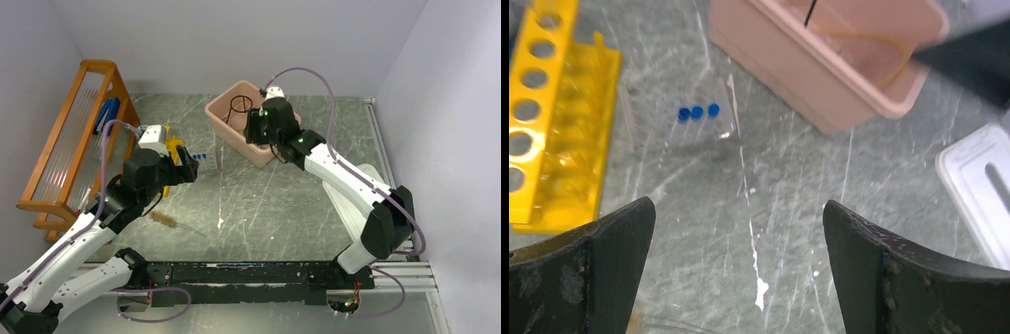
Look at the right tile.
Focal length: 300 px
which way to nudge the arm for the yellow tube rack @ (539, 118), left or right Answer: From what I can see, left.
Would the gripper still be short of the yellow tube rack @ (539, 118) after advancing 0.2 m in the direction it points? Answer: no
